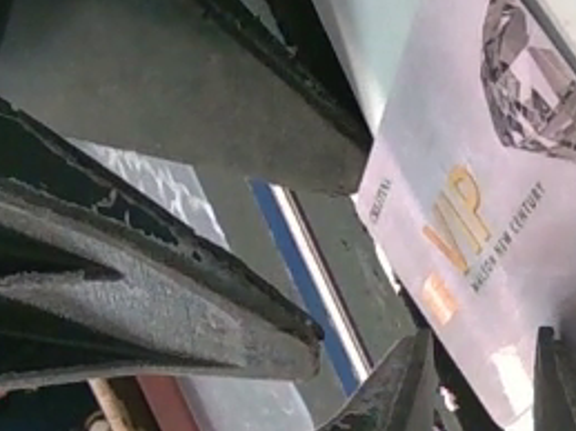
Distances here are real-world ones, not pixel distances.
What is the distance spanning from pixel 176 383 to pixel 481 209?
503 mm

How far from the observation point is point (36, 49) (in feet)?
0.607

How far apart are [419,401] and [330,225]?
0.099m

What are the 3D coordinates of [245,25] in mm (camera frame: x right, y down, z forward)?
(-6, -33, 173)

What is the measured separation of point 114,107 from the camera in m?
0.190

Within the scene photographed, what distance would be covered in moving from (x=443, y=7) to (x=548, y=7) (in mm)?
26

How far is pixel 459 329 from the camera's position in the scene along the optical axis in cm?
17.6

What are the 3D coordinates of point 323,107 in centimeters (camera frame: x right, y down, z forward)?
(0.7, -2.0, 18.0)

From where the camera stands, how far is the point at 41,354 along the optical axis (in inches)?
6.54

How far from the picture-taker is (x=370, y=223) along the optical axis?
19.3 cm

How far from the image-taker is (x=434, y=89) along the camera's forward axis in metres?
0.149

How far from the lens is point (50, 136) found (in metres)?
0.142

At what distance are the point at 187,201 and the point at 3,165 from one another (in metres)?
0.150

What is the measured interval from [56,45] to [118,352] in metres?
0.057

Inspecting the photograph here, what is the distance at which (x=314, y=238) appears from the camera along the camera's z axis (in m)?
0.240

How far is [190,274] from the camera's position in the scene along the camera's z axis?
150 millimetres

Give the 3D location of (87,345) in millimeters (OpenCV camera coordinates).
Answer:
(-32, 21, 167)
